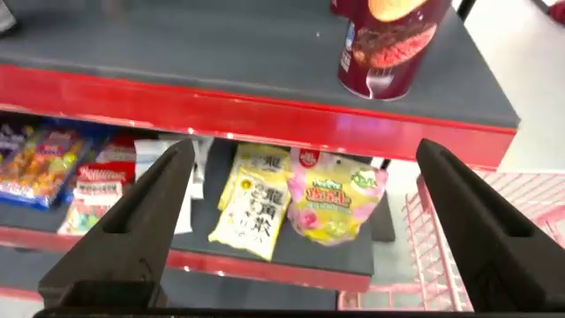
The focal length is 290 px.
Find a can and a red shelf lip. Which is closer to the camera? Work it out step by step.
Can: pixel (393, 25), depth ≈ 19.9 cm
Red shelf lip: pixel (183, 109), depth ≈ 25.2 cm
Depths: 19.9 < 25.2
Closer to the camera: can
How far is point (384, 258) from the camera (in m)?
1.141
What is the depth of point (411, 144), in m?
0.253
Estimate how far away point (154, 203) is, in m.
0.089
